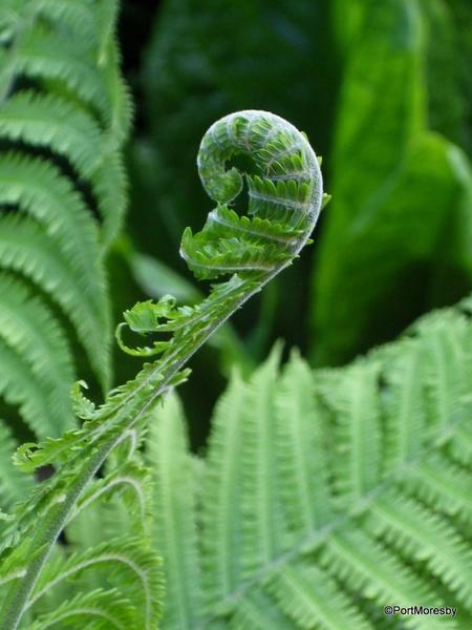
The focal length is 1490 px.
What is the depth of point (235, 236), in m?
0.418
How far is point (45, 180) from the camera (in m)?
0.615
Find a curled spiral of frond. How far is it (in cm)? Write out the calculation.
Location: (266, 192)
Endpoints: (233, 272), (277, 117)
Span in the image = sqrt((277 - 233)^2 + (272 - 117)^2) = 161 px
Real span ≈ 4.5 cm
Depth = focal length * real span / span in the image = 1490 * 4.5 / 161 = 41.6 cm
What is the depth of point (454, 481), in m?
0.619
